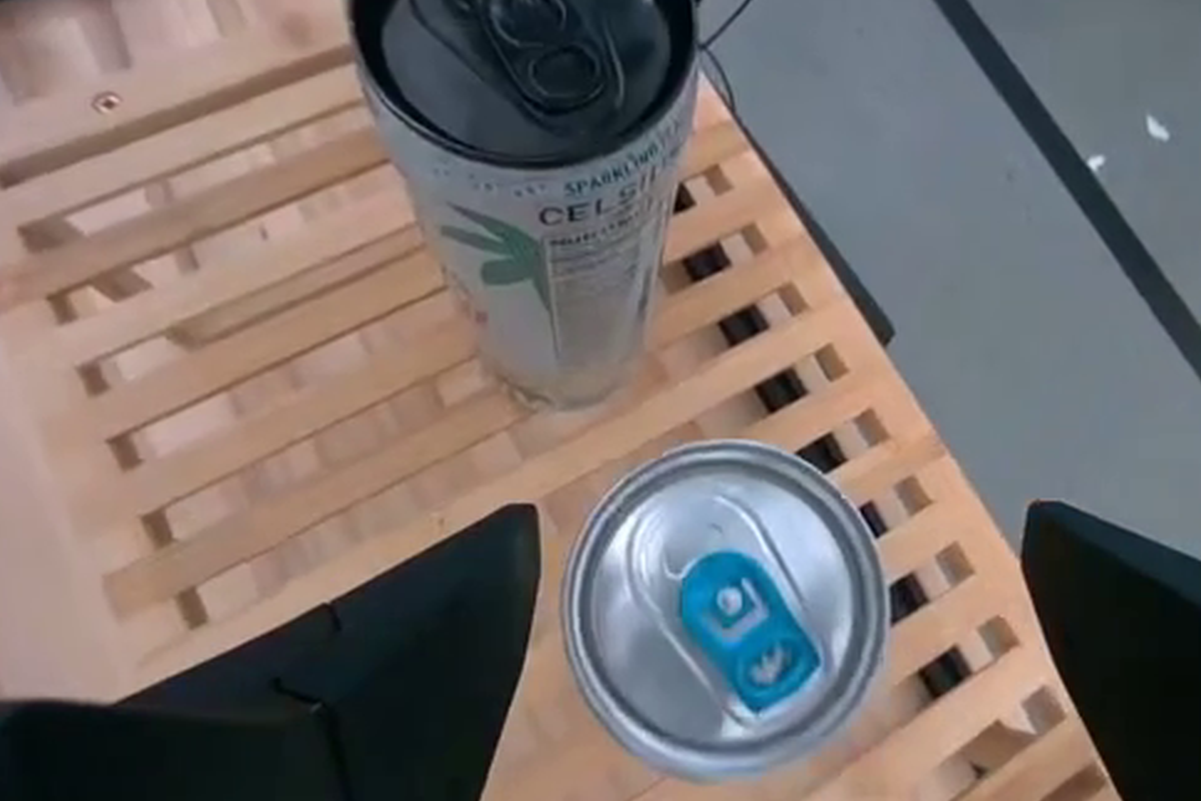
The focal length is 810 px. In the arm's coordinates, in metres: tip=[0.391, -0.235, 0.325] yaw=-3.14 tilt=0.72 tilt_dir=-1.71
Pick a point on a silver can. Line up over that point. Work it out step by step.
Silver can: pixel (723, 611)
Going straight down, the gripper lands at: (764, 554)
Error right in the picture ≈ -0.007 m
Error up in the picture ≈ -0.009 m
Picture right, in the arm's axes = (cos(yaw), sin(yaw)) = (cos(-3.14), sin(-3.14)) = (-1.000, -0.002)
Picture up, in the arm's axes = (-sin(yaw), cos(yaw)) = (0.002, -1.000)
Move = error right × picture right + error up × picture up = -0.007 × (-1.000, -0.002) + (-0.009) × (0.002, -1.000) = (0.007, 0.009) m
New position = tip + move = (0.391, -0.235) + (0.007, 0.009) = (0.398, -0.226) m
Length of the move = √(0.007² + 0.009²) = 0.011 m
Lined up before the move (within 0.02 m)? 0.011 < 0.02, so yes
